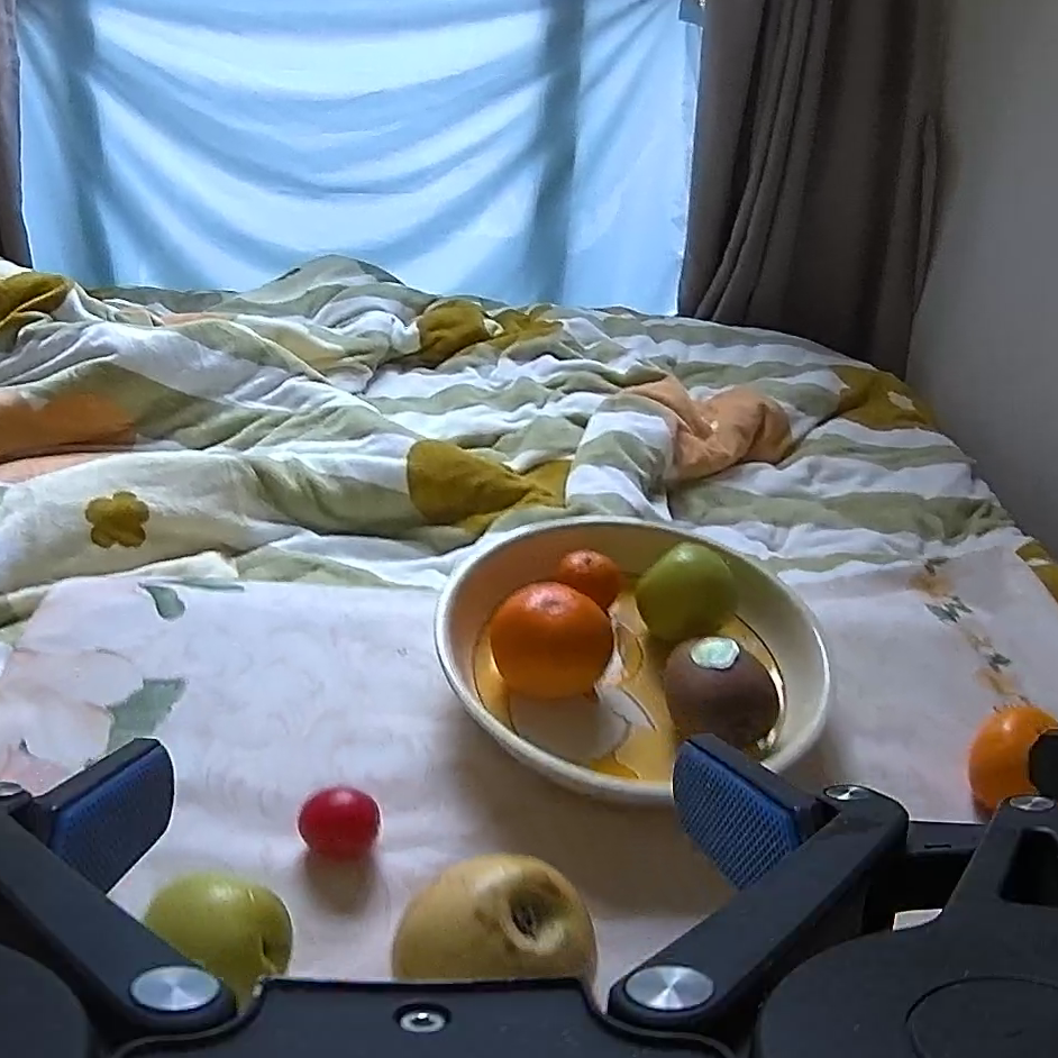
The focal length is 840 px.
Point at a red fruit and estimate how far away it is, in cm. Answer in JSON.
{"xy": [337, 820], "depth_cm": 30.9}
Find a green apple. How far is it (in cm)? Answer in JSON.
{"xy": [686, 596], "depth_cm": 39.3}
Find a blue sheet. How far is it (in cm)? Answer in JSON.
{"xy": [492, 140], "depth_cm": 138.2}
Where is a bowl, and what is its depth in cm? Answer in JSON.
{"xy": [611, 748], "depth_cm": 36.0}
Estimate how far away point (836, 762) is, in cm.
35.7
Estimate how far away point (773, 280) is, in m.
1.349
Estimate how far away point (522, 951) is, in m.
0.230
